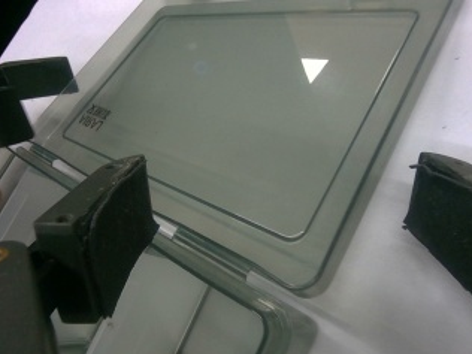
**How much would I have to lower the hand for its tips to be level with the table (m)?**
0.018

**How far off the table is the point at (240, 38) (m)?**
0.000

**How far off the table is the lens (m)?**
0.115

